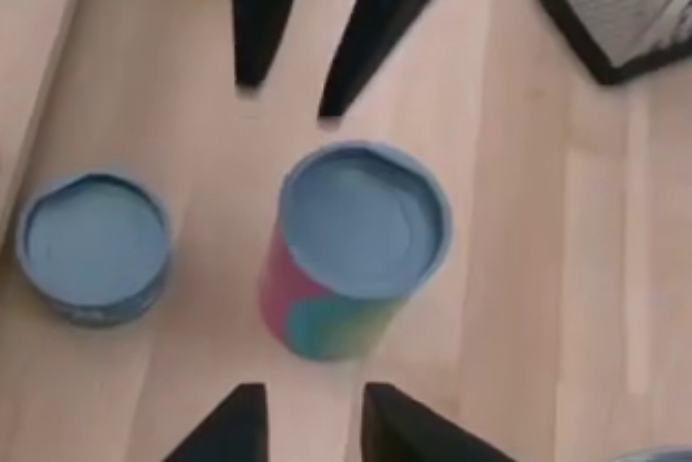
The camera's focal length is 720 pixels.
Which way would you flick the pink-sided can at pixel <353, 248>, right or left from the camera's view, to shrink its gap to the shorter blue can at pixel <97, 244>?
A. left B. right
A

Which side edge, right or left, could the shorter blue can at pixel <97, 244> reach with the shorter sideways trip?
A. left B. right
A

